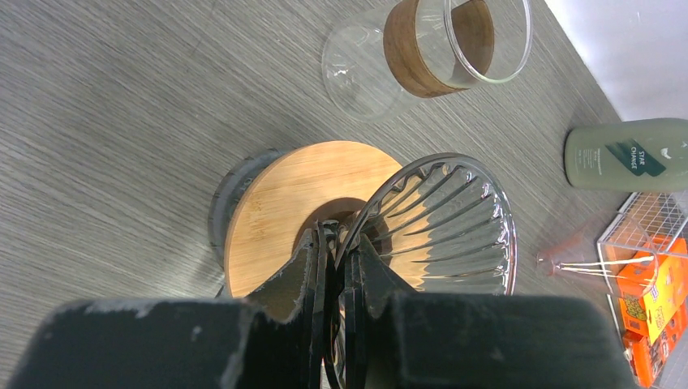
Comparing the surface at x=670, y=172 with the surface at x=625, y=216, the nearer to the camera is the surface at x=670, y=172.
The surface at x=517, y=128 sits 419 millimetres from the camera.
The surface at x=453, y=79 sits 210 millimetres from the camera.
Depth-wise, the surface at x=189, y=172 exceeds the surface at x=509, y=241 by 81 millimetres.
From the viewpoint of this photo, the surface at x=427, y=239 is 173 millimetres away.
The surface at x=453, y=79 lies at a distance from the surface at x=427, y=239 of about 102 millimetres.
